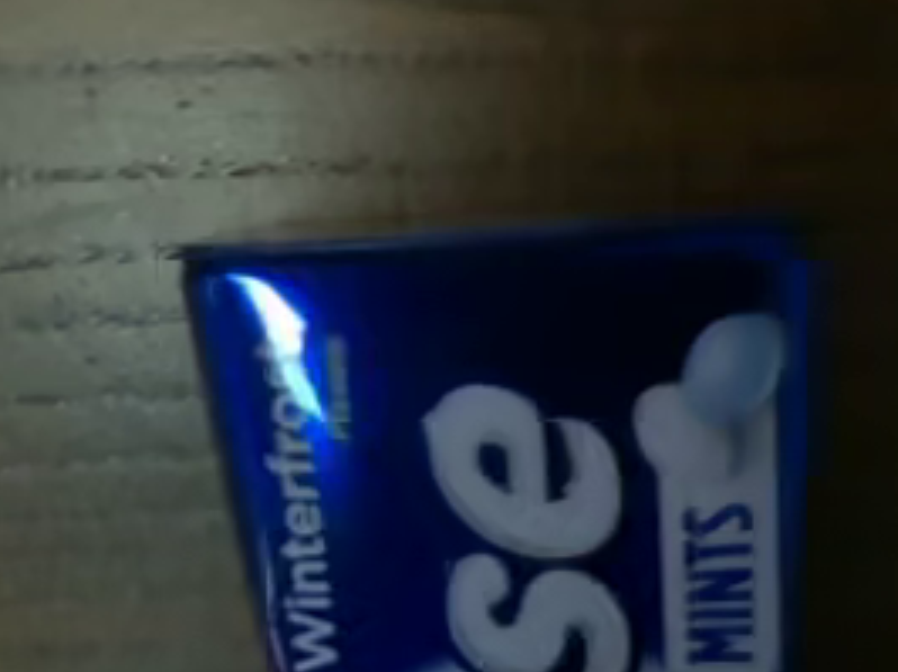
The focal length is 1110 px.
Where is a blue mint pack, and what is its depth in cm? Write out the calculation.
Location: (528, 606)
Edges: (268, 631), (788, 631)
Size in the image = 788 − 268 = 520 px
Actual size ≈ 3.2 cm
Depth = focal length × actual size / size in the image = 1110 × 3.2 / 520 = 6.8 cm
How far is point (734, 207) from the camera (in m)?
0.084
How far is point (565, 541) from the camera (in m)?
0.065
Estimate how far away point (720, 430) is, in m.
0.065
